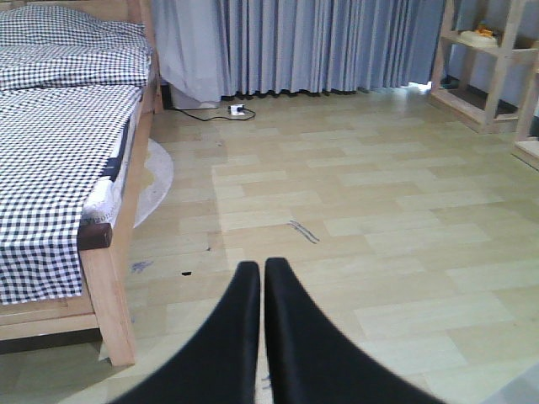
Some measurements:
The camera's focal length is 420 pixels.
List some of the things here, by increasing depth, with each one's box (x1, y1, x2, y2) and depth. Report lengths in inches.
wooden bed: [0, 0, 161, 365], 38.2 in
checkered bedspread: [0, 86, 141, 304], 50.1 in
checkered bedspread: [0, 5, 152, 90], 83.5 in
blue curtain: [152, 0, 227, 102], 97.9 in
white power strip: [228, 104, 245, 115], 104.6 in
blue curtain: [153, 0, 444, 97], 108.7 in

